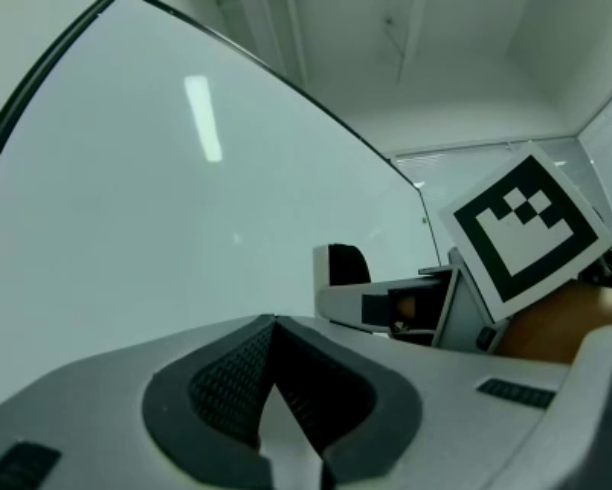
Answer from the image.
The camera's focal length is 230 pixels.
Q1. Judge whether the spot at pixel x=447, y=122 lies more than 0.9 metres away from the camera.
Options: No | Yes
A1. Yes

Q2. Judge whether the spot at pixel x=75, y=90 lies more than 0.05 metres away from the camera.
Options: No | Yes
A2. Yes

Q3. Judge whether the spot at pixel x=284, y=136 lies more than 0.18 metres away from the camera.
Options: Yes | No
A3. Yes

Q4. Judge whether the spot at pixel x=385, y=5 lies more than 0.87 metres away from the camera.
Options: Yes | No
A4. Yes

